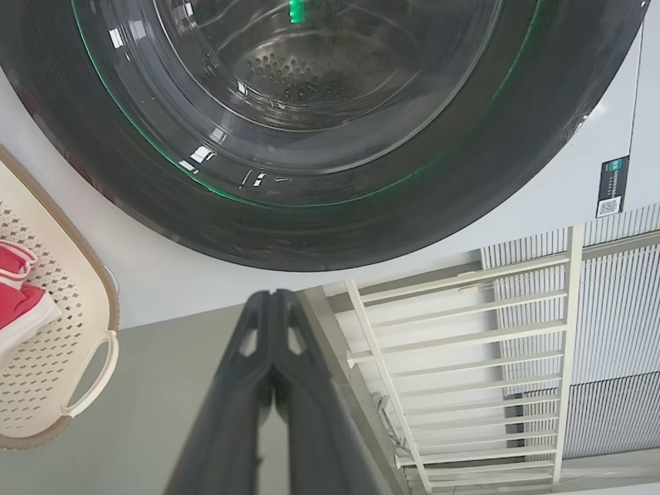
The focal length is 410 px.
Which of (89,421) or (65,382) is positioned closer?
(65,382)

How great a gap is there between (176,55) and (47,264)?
295 millimetres

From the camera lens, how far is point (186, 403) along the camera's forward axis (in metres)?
0.870

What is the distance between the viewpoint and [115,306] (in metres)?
0.482

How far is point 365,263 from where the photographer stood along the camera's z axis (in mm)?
418

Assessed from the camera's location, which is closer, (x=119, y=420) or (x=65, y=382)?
(x=65, y=382)

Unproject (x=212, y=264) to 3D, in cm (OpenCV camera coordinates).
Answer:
(-13.7, 1.9, 46.0)

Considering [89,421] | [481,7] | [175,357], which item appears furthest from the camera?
[175,357]

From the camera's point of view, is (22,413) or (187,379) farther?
(187,379)

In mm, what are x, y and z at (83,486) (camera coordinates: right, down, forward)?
(-370, 363, 542)

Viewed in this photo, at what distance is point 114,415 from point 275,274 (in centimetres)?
43.9

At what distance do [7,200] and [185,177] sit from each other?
0.203 m

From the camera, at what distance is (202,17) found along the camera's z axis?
36.3 centimetres

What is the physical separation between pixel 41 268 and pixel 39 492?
12.13 inches

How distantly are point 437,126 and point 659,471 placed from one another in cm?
283.3

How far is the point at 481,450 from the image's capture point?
2.167 m

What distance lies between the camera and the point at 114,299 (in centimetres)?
47.9

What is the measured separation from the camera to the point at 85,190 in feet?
1.377

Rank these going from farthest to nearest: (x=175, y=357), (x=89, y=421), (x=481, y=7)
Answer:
(x=175, y=357)
(x=89, y=421)
(x=481, y=7)

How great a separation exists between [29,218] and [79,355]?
174 millimetres

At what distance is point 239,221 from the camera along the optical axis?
0.422 m

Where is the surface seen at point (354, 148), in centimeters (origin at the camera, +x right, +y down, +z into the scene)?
(2.3, -10.1, 42.1)

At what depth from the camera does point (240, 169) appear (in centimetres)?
42.1
